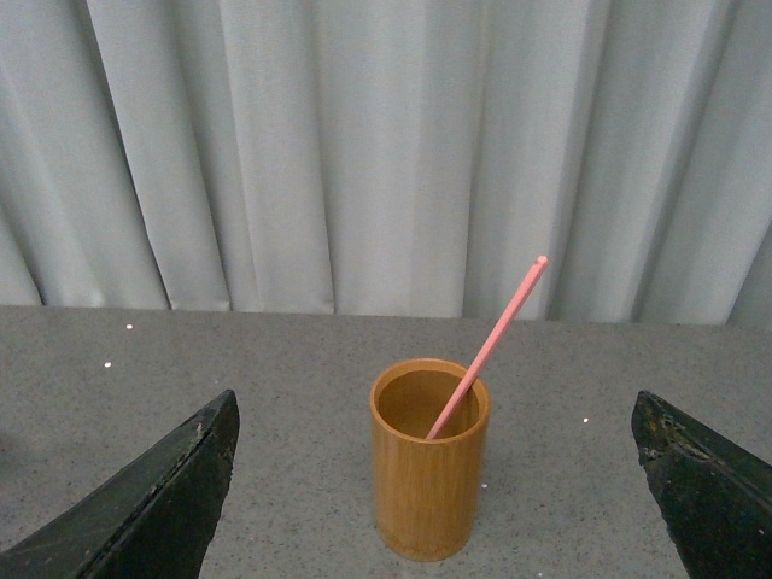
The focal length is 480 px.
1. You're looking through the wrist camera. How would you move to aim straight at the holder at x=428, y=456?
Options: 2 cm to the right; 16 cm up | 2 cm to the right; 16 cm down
2 cm to the right; 16 cm down
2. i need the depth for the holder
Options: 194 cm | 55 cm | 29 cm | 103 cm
29 cm
